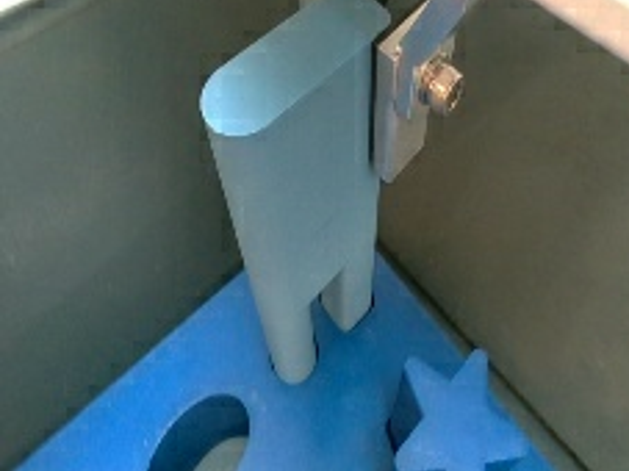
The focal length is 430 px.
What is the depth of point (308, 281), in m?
0.164
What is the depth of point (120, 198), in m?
0.209
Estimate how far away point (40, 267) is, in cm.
19.3
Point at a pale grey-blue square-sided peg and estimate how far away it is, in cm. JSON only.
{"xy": [286, 117], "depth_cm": 11.1}
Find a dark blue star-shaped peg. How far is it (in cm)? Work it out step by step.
Pixel: (453, 441)
Edge pixels: (394, 448), (513, 461)
Span in pixels = sqrt((513 - 394)^2 + (461 - 448)^2) = 120 px
Physical span ≈ 3.8 cm
Distance = focal length * physical span / span in pixels = 430 * 3.8 / 120 = 13.6 cm
